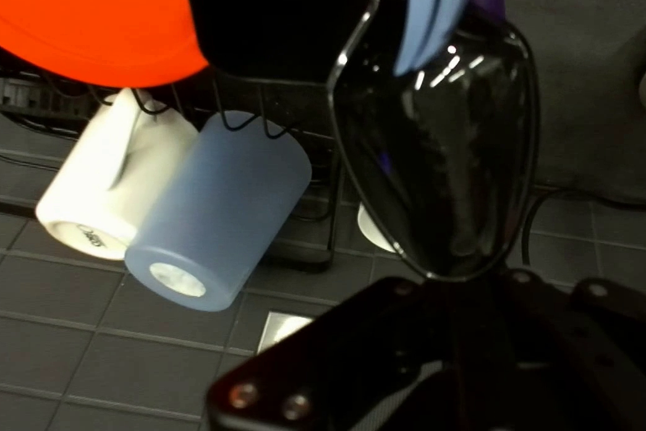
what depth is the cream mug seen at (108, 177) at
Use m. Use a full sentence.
The cream mug seen at (108, 177) is at a depth of 0.284m.
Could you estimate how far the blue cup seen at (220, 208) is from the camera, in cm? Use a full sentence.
Along the camera's viewing axis, the blue cup seen at (220, 208) is 28.7cm out.
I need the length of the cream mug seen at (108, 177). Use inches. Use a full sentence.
In real life, the cream mug seen at (108, 177) is about 4.2in long.
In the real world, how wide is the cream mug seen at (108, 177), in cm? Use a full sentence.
The real-world width of the cream mug seen at (108, 177) is close to 6.6cm.
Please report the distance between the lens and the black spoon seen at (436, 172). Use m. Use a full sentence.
The depth of the black spoon seen at (436, 172) is 0.115m.
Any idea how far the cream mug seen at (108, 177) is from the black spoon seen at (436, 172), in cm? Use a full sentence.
A straight line from the cream mug seen at (108, 177) to the black spoon seen at (436, 172) would be 25.3cm long.
